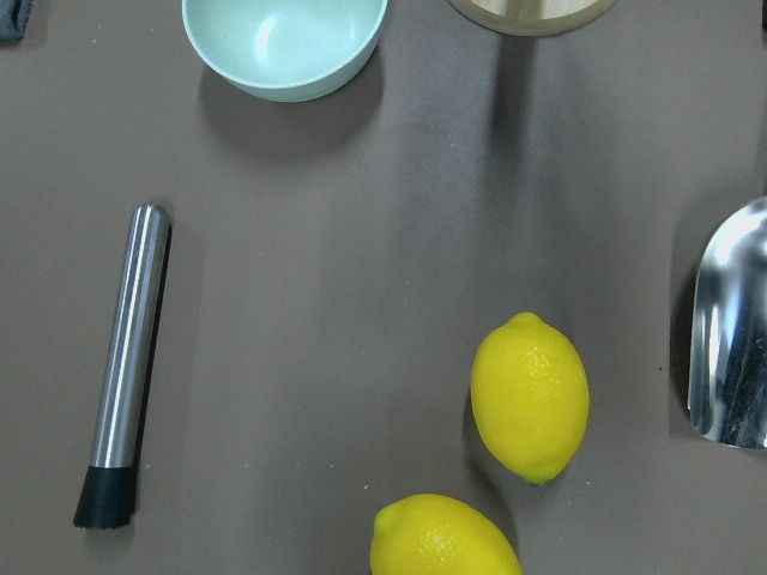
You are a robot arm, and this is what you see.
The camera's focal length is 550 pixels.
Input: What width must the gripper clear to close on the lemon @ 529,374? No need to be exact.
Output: About 7 cm.
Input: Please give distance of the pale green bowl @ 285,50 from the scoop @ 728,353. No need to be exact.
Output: About 36 cm.
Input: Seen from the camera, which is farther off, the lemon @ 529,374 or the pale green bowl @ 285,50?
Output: The pale green bowl.
